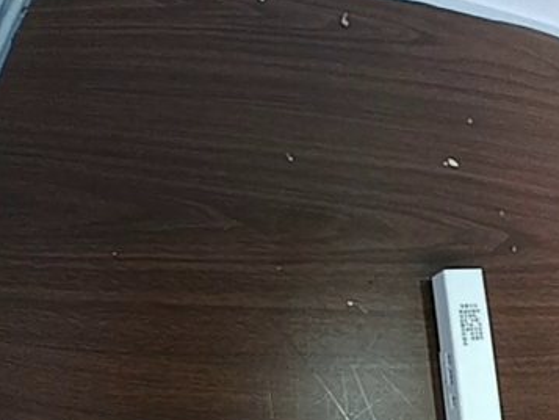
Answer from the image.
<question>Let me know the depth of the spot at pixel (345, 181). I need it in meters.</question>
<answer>0.369 meters.</answer>
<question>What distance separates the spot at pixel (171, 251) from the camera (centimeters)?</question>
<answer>33.2 centimeters.</answer>
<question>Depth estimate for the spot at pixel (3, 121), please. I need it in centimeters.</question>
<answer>35.1 centimeters.</answer>
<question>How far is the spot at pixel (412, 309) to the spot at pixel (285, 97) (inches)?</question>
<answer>7.1 inches.</answer>
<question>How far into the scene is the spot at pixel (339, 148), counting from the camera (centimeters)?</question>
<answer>38.0 centimeters.</answer>
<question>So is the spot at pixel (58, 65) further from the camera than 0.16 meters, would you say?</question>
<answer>Yes.</answer>
